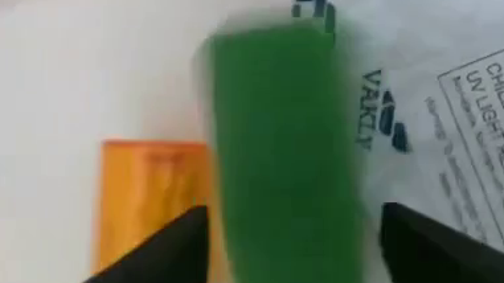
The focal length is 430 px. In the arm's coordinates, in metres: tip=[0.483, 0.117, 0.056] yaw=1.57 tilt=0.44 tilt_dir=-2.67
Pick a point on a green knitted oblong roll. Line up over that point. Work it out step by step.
Green knitted oblong roll: pixel (285, 159)
Going straight down, the gripper lands at: (294, 215)
Error right in the image ≈ -0.002 m
Error up in the image ≈ 0.016 m
Image right, in the arm's axes = (cos(yaw), sin(yaw)) = (cos(1.57), sin(1.57)) = (0.001, 1.000)
Image up, in the arm's axes = (-sin(yaw), cos(yaw)) = (-1.000, 0.001)
Move = error right × image right + error up × image up = -0.002 × (0.001, 1.000) + 0.016 × (-1.000, 0.001) = (-0.016, -0.002) m
Goal = tip + move = (0.483, 0.117) + (-0.016, -0.002) = (0.467, 0.115) m
Distance to move = √((-0.016)² + (-0.002)²) = 0.016 m
Lined up to begin with (within 0.02 m)? 0.016 < 0.02, so yes
